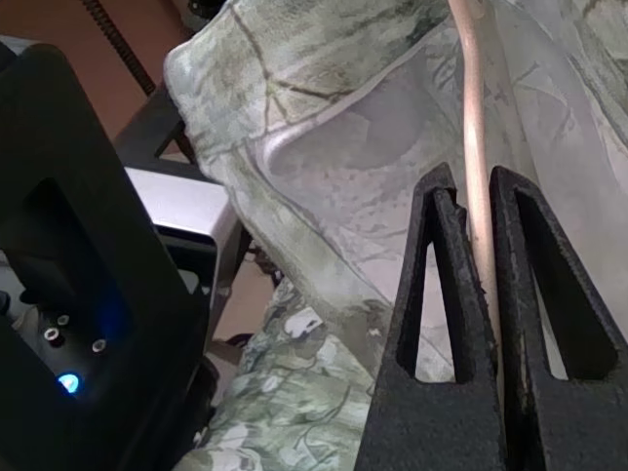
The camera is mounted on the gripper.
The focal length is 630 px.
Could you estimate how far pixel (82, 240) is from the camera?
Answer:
359 millimetres
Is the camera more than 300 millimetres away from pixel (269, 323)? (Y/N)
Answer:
Y
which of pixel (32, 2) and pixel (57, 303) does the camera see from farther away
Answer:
pixel (32, 2)
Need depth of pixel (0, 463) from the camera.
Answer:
335 millimetres
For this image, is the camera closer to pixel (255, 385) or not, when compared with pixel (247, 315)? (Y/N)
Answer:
Y
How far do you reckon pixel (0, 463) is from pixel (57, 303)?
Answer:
157 millimetres
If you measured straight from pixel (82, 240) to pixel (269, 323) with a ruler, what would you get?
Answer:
143 millimetres
